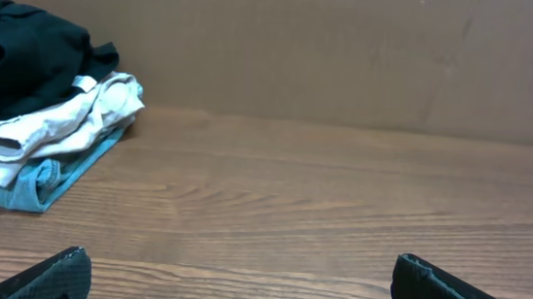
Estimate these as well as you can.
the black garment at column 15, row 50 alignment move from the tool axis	24.1cm left, 2.5cm up.
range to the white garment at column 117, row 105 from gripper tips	40.4cm.
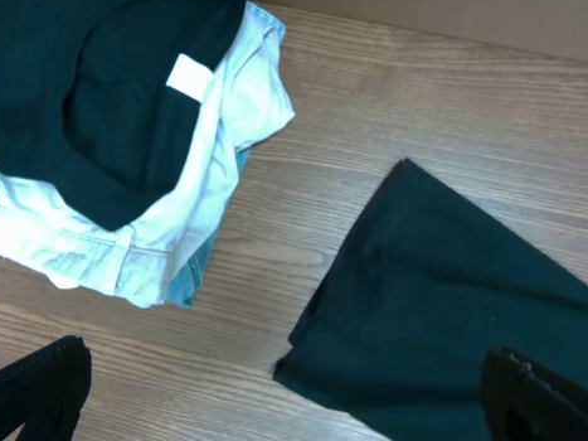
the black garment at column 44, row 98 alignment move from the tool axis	16.8cm left, 2.1cm up.
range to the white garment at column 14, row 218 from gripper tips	33.9cm.
